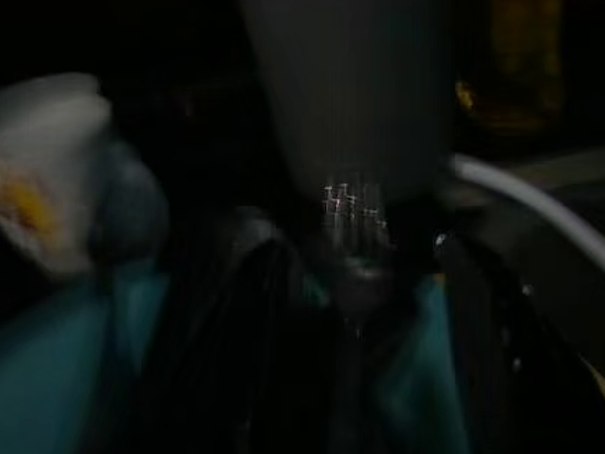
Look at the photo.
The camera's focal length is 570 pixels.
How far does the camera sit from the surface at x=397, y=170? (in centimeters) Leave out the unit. 30.4
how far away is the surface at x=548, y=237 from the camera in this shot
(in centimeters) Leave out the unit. 32.1
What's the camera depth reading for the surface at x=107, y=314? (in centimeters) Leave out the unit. 24.0
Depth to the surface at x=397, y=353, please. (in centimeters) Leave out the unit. 18.6
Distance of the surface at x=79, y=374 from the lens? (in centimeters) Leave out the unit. 22.1
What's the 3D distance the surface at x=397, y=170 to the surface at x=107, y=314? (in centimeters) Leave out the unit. 16.0
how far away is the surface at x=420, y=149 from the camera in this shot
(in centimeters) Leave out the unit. 30.4
